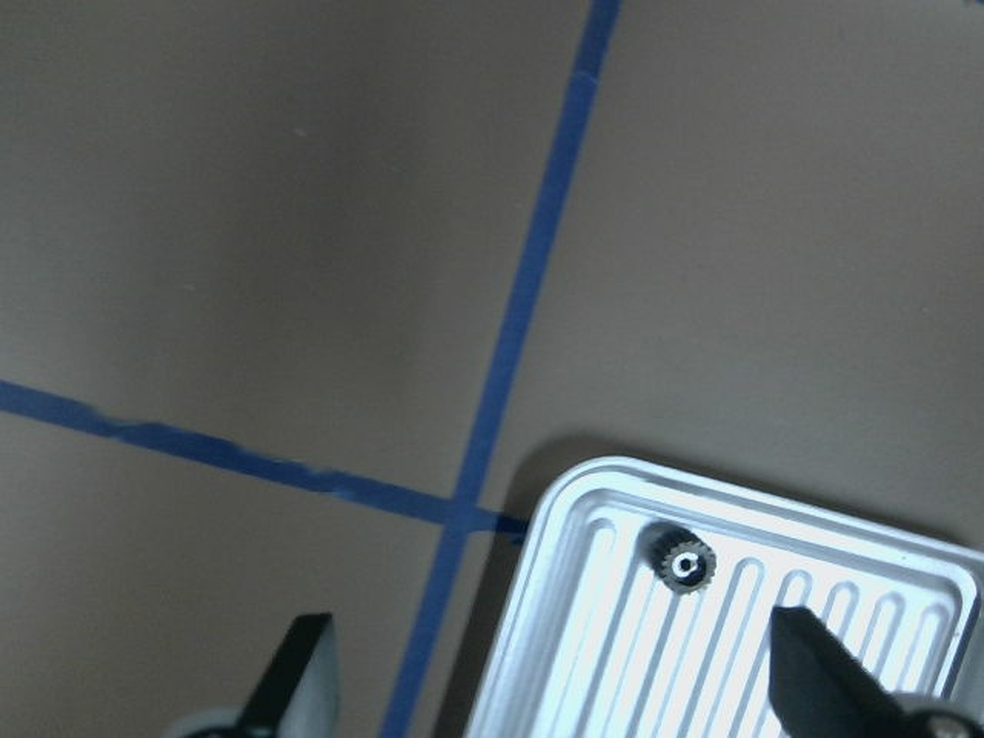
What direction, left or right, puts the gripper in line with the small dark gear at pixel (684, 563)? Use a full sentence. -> To reach the small dark gear at pixel (684, 563), the hand has to go right.
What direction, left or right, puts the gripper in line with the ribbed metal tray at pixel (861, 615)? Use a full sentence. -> To reach the ribbed metal tray at pixel (861, 615), the hand has to go right.
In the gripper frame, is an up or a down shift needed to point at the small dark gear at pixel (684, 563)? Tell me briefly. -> It's down.
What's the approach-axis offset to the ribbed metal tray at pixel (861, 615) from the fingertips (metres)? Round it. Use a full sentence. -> The remaining forward travel before the fingers are even with the ribbed metal tray at pixel (861, 615) is 0.11 metres.
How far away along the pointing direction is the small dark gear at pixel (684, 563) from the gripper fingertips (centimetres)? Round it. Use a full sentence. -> The axial distance from the jaws to the small dark gear at pixel (684, 563) is 10 centimetres.
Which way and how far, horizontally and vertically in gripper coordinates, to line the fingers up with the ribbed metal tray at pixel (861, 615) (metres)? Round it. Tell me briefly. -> Shift 0.13 metres right and 0.05 metres down.
